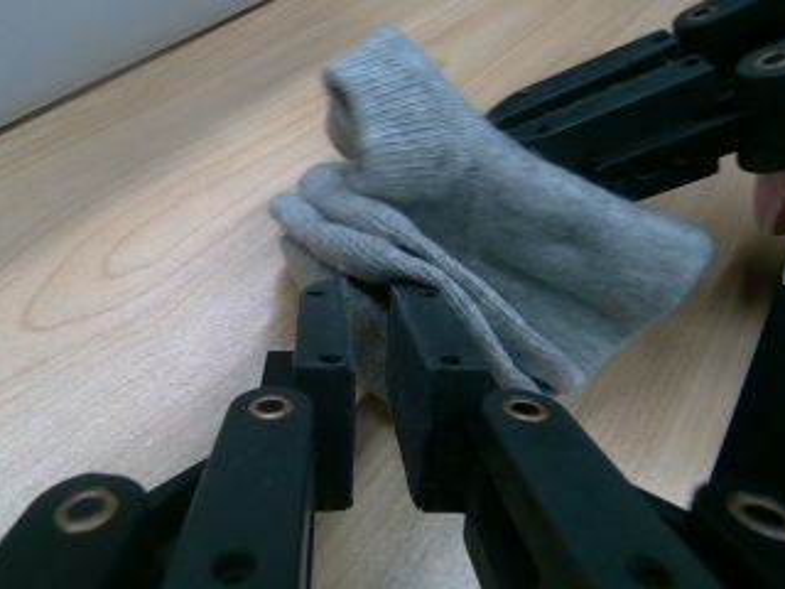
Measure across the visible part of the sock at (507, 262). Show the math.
True size ≈ 6.4 cm
Edge pixels: (336, 150), (627, 341)
Size in the image = √((627 − 336)² + (341 − 150)²) = 348 px
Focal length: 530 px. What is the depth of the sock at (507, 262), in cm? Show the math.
Distance from the camera = focal length × true size ÷ size in the image = 530 × 6.4 ÷ 348 = 9.7 cm
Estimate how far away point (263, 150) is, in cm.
16.5
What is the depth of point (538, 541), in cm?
5.1
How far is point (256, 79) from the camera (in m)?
0.186
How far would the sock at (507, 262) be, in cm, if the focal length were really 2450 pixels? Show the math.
Distance from the camera = focal length × true size ÷ size in the image = 2450 × 6.4 ÷ 348 = 45.1 cm
